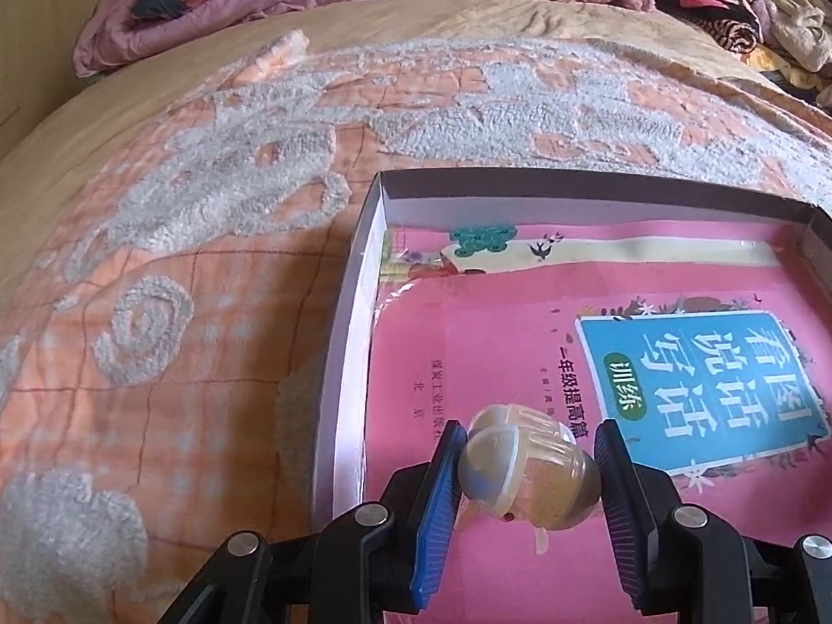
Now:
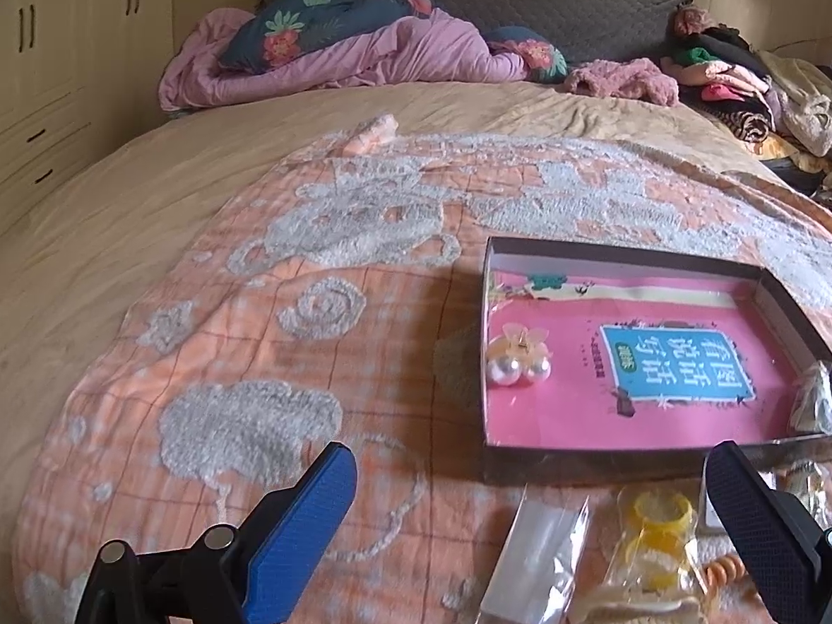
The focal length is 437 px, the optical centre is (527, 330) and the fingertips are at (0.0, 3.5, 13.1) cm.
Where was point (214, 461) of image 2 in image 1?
[38, 601]
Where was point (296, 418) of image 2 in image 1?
[98, 544]
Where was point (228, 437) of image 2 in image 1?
[40, 568]
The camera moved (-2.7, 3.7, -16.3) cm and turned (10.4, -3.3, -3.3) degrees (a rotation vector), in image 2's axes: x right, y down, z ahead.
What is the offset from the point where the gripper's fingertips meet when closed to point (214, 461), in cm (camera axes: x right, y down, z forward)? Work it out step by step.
In image 1: (38, 601)
Lens distortion: too large to triangulate
Depth by eye ≈ 21.7 cm
Right of the camera ≈ -20.1 cm
Down from the camera ≈ 8.4 cm
Offset = (right, down, depth) − fingertips = (-20.1, 8.4, 21.7) − (0.0, 3.5, 13.1) = (-20.1, 4.9, 8.6) cm
Would the fingertips close on that exact spot? no
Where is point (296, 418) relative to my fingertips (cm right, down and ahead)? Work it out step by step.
In image 1: (98, 544)
Lens distortion: too large to triangulate
Depth by eye ≈ 25.1 cm
Right of the camera ≈ -15.0 cm
Down from the camera ≈ 5.7 cm
Offset = (right, down, depth) − fingertips = (-15.0, 5.7, 25.1) − (0.0, 3.5, 13.1) = (-15.0, 2.2, 12.0) cm
Would the fingertips close on that exact spot? no
